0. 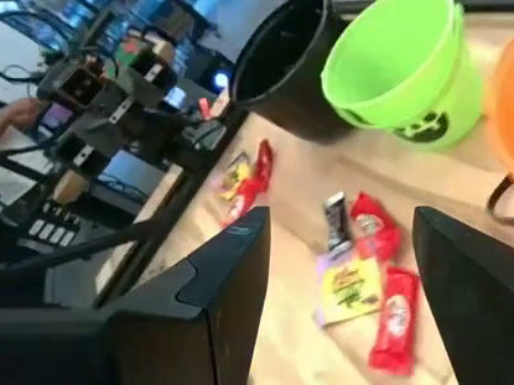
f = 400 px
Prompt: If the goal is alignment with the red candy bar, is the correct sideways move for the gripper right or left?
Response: Right

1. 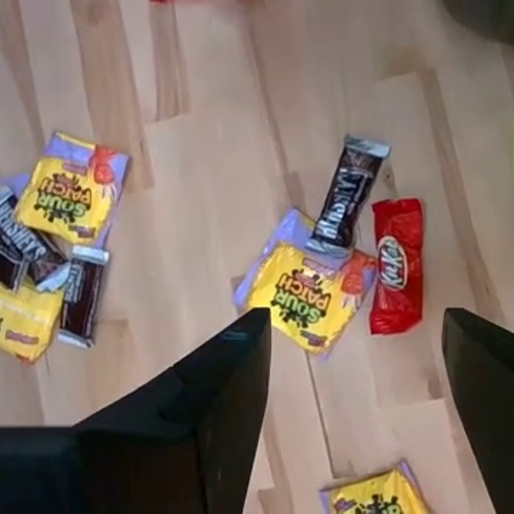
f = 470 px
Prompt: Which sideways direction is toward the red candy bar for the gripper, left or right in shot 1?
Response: Right

